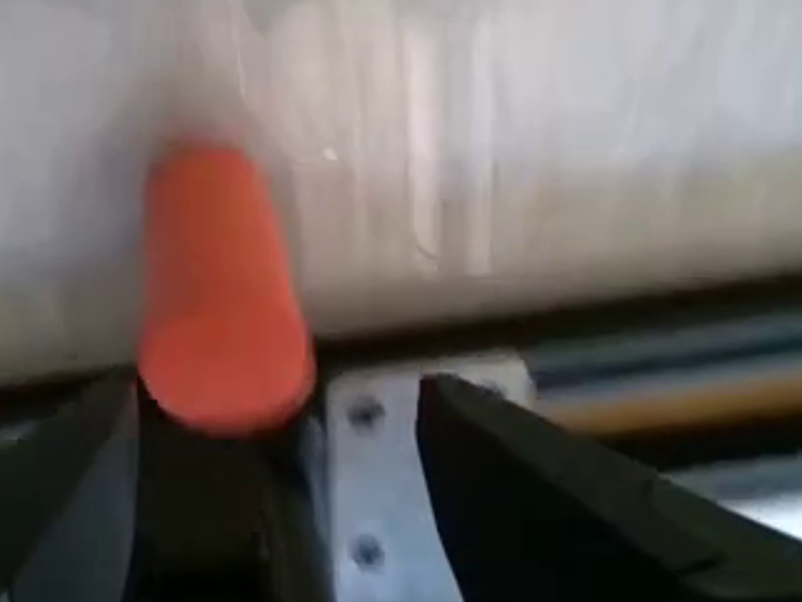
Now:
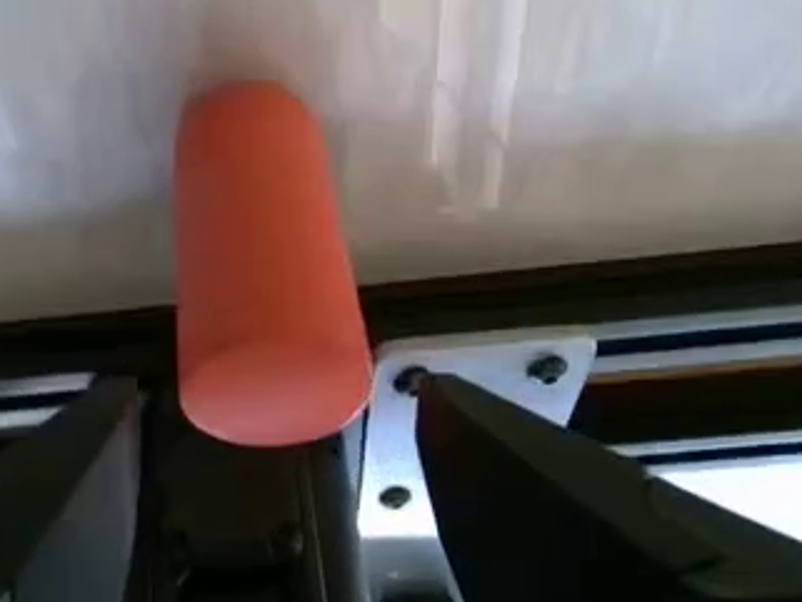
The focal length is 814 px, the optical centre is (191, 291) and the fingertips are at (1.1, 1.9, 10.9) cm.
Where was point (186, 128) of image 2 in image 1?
[151, 182]
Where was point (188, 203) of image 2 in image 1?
[153, 229]
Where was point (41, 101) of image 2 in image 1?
[25, 167]
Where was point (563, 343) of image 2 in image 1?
[503, 369]
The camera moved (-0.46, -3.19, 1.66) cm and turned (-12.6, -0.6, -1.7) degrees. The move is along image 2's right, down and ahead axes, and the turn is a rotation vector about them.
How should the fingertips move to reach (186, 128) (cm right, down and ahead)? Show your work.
In image 1: (151, 182)
Lens distortion: small
With the camera's turn undone = (151, 182) rotated by (12.6, 0.6, 1.7) degrees = (164, -10)
Parallax in y = -10 - 128 = -138 px
Pixels from centre = -10 - 291 = -301 px
Depth = (focal length · move down - pixels from centre · move ahead) / parallax = (814 · (-3.19) - (-301) · 1.66) / (-138) = (-2596.66 - (-499.66)) / (-138) = -2097 / (-138) = 15.2 cm
Right of the camera = (x - centre x) · depth / focal length = (186 - 191) · 15.2 / 814 = -0.1 cm
Down from the camera = (y - centre y) · depth / focal length = (128 - 291) · 15.2 / 814 = -3.0 cm
From the fingertips = (right, down, depth) - fingertips = (-0.1, -3.0, 15.2) - (1.1, 1.9, 10.9) = (-1.2, -4.9, 4.3) cm
If I closed now, would that point be between the fingertips? no
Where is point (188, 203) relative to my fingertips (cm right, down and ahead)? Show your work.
In image 1: (153, 229)
Lens distortion: small
With the camera's turn undone = (153, 229) rotated by (12.6, 0.6, 1.7) degrees = (165, 42)
Parallax in y = 42 - 203 = -161 px
Pixels from centre = 42 - 291 = -249 px
Depth = (focal length · move down - pixels from centre · move ahead) / parallax = (814 · (-3.19) - (-249) · 1.66) / (-161) = (-2596.66 - (-413.34)) / (-161) = -2183.32 / (-161) = 13.6 cm
Right of the camera = (x - centre x) · depth / focal length = (188 - 191) · 13.6 / 814 = -0.1 cm
Down from the camera = (y - centre y) · depth / focal length = (203 - 291) · 13.6 / 814 = -1.5 cm
From the fingertips = (right, down, depth) - fingertips = (-0.1, -1.5, 13.6) - (1.1, 1.9, 10.9) = (-1.2, -3.4, 2.7) cm
If I closed now, would that point be between the fingertips? no
